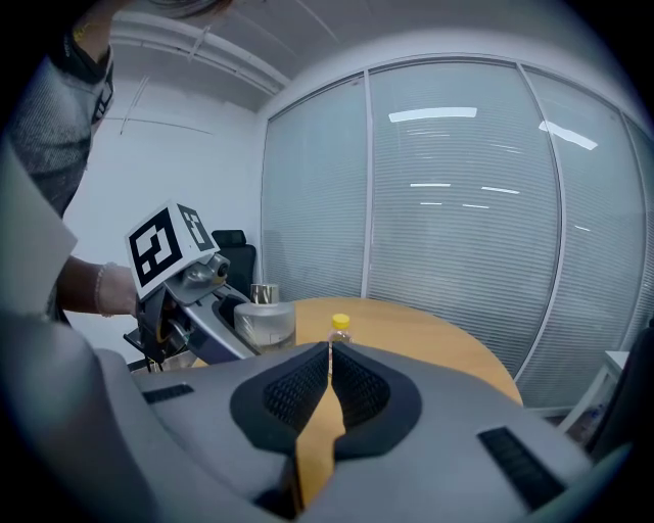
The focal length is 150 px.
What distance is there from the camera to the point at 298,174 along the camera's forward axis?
1.105 m

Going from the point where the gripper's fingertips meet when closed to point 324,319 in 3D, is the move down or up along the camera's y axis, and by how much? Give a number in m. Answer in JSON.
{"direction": "down", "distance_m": 0.193}

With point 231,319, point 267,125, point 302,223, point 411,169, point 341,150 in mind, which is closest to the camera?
point 231,319

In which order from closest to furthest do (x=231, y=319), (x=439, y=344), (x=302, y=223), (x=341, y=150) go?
(x=231, y=319) < (x=439, y=344) < (x=341, y=150) < (x=302, y=223)

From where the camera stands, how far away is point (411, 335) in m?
0.534

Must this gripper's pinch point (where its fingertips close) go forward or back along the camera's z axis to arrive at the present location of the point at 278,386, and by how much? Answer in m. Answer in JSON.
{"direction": "back", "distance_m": 0.051}

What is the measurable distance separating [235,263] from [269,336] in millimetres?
1448

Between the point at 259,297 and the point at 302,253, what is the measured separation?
3.437ft

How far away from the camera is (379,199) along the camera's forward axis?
0.826m

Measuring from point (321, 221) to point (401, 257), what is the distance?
0.576m

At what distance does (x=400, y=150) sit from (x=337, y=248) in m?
0.706

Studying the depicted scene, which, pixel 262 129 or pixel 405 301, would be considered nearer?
pixel 405 301

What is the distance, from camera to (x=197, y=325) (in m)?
0.097

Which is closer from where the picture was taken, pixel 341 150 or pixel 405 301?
pixel 405 301

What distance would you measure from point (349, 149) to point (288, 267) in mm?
998

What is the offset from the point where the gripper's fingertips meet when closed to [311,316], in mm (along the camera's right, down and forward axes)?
(-74, 188, 578)

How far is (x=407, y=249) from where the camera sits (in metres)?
0.786

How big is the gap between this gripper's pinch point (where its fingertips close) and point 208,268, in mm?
137

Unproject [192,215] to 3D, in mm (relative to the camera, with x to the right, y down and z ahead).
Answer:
(-144, -51, 128)

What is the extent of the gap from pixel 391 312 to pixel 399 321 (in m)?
0.093

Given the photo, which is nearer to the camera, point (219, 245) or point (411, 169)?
point (411, 169)

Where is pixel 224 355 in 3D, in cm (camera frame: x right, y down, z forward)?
(-8.9, 7.8, 10.5)

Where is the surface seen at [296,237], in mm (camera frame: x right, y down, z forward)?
(-252, -206, 1191)

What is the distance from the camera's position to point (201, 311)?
4.22 inches

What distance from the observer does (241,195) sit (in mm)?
1407

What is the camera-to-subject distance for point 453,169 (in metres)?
0.587

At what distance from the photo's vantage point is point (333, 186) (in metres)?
0.964
